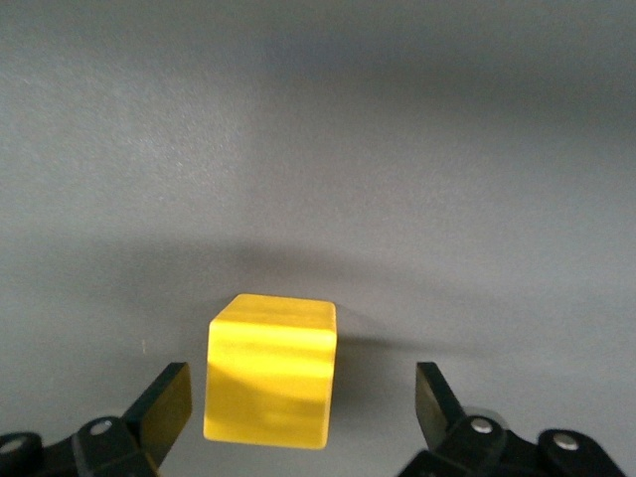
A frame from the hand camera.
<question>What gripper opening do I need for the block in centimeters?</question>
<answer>approximately 4.8 centimetres</answer>
